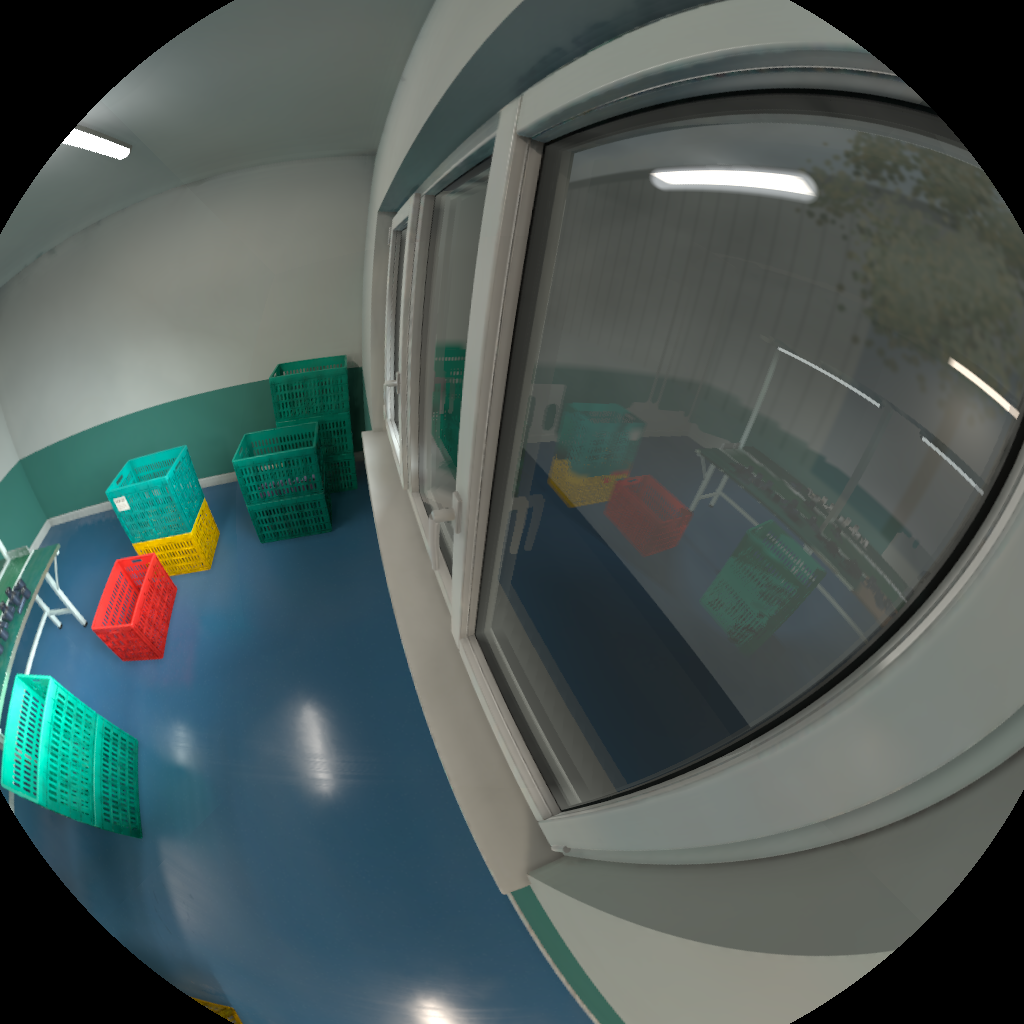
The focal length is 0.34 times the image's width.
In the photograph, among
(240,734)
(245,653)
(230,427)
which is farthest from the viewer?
(230,427)

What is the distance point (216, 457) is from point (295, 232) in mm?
2105

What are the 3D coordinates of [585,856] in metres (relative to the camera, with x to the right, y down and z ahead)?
(0.120, 0.563, 0.367)

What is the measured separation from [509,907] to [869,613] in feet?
6.805

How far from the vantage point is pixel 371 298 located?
4.067 ft

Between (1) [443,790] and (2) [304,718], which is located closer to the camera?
(1) [443,790]

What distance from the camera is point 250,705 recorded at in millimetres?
1289

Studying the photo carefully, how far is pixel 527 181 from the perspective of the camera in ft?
0.847

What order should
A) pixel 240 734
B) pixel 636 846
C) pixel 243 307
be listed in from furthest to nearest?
1. pixel 243 307
2. pixel 240 734
3. pixel 636 846

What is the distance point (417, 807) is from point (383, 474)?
4.893ft

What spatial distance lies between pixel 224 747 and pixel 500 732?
1687 millimetres

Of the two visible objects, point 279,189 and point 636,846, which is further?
point 279,189

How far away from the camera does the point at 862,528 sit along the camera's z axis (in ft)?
3.377

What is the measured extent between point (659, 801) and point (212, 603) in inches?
102.43

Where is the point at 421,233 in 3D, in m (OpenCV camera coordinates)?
(-0.238, -0.732, 0.699)

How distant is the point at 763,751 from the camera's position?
0.398 feet

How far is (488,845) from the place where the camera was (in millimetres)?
462

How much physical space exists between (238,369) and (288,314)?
24.95 inches

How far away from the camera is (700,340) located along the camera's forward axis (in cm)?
170.3

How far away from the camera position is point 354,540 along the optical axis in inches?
93.50

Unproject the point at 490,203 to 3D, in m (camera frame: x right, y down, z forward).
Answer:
(-0.024, -0.351, 0.291)

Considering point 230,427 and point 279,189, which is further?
point 230,427

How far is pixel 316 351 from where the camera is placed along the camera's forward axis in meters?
2.394
